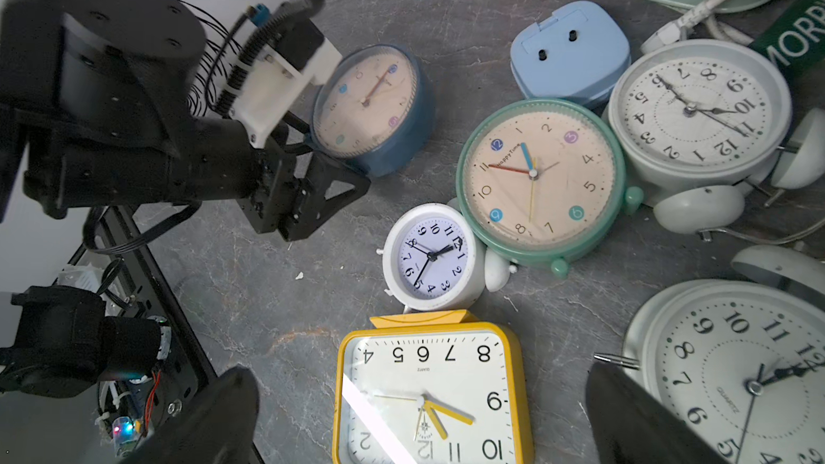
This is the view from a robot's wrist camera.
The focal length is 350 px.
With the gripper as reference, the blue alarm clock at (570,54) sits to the right.
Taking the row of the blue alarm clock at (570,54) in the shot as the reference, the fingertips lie below it.
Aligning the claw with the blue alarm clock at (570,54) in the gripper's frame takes 13.0 cm to the right and 4.2 cm up.
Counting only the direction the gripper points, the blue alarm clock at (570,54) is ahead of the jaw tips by 26.5 cm.
